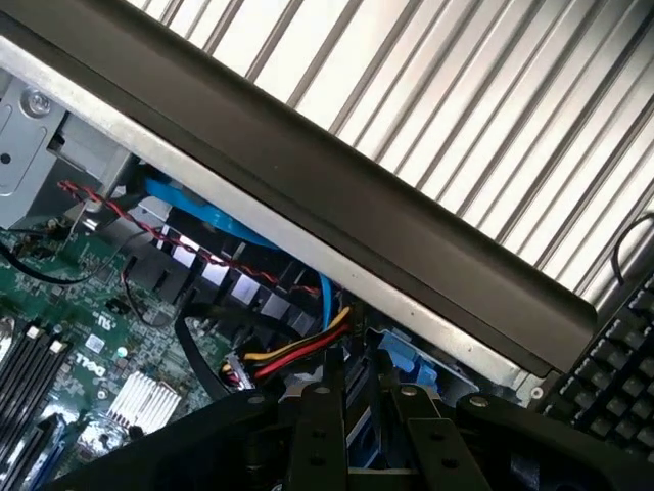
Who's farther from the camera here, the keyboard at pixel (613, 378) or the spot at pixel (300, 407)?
the keyboard at pixel (613, 378)
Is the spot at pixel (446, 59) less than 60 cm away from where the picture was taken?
yes
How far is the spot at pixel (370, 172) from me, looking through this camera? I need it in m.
0.160 m
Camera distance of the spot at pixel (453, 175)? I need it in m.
0.326 m
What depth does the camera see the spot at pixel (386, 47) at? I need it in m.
0.317 m
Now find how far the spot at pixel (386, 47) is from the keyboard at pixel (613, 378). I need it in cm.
31.0 cm
